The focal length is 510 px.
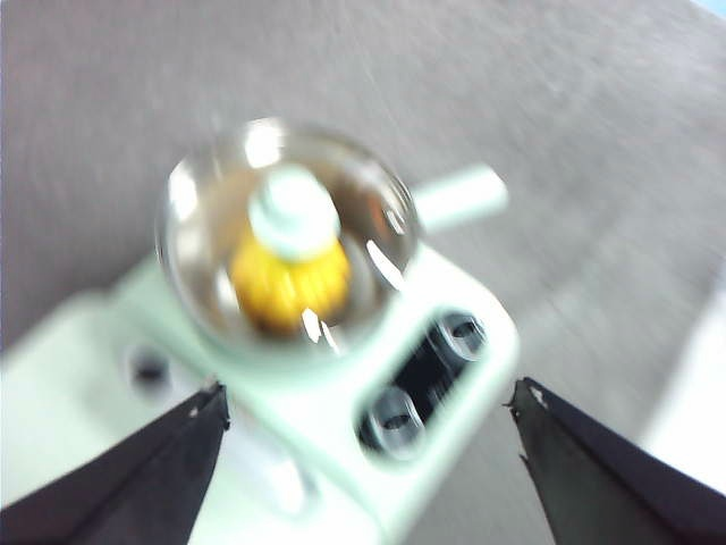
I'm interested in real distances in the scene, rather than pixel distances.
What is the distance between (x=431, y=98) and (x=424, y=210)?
243 millimetres

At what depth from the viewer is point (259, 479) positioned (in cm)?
28.5

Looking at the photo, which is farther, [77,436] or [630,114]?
[630,114]

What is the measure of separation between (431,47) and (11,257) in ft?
1.534

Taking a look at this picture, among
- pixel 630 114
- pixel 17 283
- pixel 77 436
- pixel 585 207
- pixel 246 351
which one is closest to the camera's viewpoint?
pixel 246 351

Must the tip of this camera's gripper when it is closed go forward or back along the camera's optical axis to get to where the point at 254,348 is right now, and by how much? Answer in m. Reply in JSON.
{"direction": "forward", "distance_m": 0.157}

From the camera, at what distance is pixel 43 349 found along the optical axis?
0.318m

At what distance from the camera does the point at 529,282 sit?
481mm

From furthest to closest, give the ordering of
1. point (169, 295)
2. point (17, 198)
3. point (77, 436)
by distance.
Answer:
point (17, 198) → point (169, 295) → point (77, 436)

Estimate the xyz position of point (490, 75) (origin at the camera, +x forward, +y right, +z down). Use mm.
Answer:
(581, 134, -222)

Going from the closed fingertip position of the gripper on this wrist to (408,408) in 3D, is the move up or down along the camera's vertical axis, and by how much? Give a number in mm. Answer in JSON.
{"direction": "down", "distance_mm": 63}

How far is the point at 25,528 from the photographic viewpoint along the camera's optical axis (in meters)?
0.069

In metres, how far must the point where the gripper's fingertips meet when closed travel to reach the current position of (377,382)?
0.249

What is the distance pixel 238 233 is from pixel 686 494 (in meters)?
0.280

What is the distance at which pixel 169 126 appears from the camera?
1.639 feet

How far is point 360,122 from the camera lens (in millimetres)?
532

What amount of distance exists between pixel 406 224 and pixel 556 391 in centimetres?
22.2

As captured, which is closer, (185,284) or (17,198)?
(185,284)

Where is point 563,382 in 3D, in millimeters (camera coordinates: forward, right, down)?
(444, 164, 94)

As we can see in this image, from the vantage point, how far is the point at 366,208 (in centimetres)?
32.5

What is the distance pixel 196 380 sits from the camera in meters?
0.292

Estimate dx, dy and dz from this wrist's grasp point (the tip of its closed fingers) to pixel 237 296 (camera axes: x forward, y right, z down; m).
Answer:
(0.182, -0.080, -0.015)

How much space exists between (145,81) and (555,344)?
468mm

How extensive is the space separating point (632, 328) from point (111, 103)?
21.09 inches

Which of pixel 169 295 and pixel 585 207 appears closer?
pixel 169 295

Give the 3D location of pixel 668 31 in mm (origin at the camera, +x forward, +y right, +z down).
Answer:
(649, 373, -304)

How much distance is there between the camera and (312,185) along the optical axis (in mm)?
279
